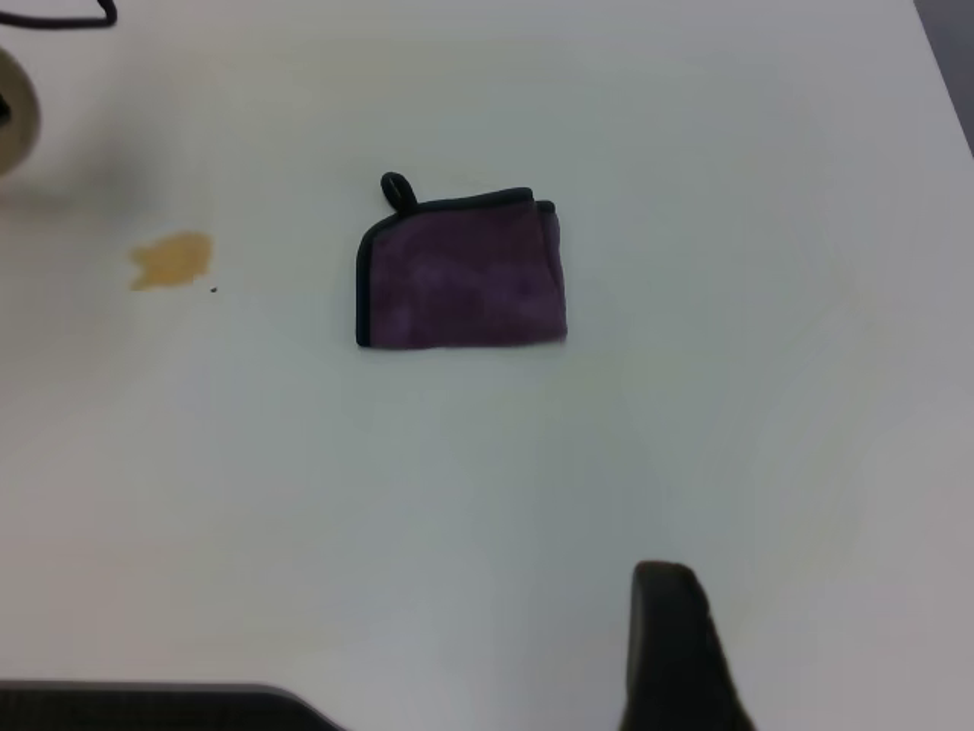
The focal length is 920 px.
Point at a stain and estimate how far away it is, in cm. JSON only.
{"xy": [169, 261], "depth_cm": 59.5}
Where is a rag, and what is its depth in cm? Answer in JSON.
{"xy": [464, 274], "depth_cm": 57.4}
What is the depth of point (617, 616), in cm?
47.0
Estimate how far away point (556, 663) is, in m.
0.46
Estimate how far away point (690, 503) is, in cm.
50.4
